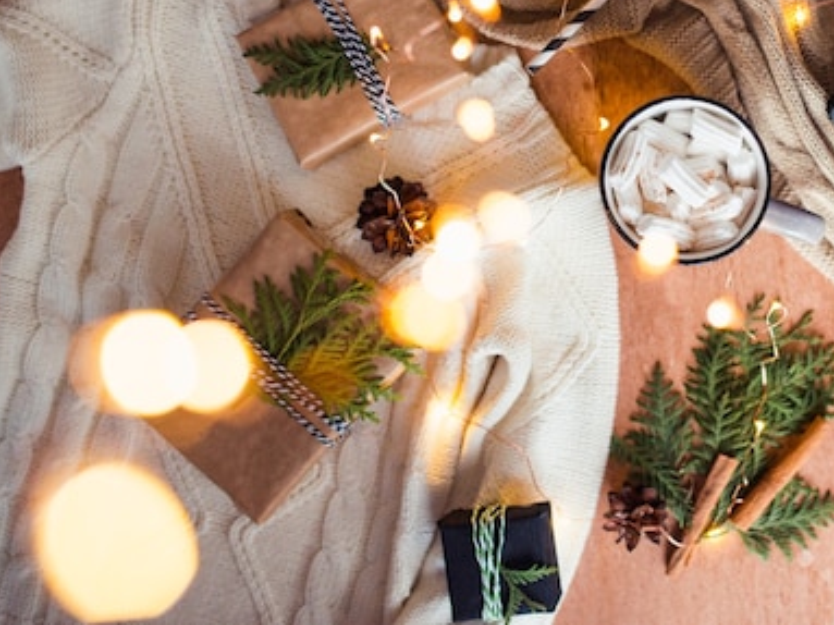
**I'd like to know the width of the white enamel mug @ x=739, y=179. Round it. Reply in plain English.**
roughly 9 cm

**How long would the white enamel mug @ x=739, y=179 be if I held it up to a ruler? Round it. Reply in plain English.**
Roughly 13 cm.

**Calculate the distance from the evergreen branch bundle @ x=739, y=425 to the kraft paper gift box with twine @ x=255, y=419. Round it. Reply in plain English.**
Straight line: 27 cm.

